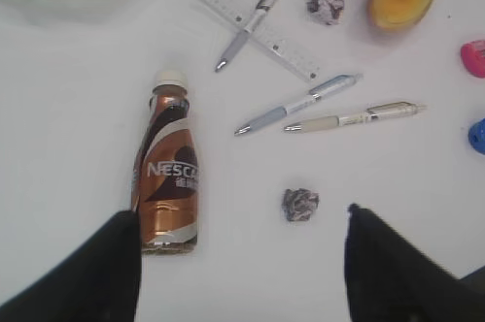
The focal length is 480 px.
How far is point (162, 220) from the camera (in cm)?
38.2
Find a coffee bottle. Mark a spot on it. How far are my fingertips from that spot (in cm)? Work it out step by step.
Where the fingertips would meet: pixel (244, 243), depth ≈ 12.0 cm
Coffee bottle: pixel (163, 201), depth ≈ 38.7 cm
Forward = object depth - fingertip depth = 38.7 - 12.0 = 26.7 cm
Right of the fingertips ≈ -6.0 cm
Down from the fingertips ≈ 3.6 cm
Total distance = √(forward² + right² + down²) = √(26.7² + (-6.0)² + 3.6²) = 27.6 cm
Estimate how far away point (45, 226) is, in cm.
43.1
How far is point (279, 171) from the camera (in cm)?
46.4
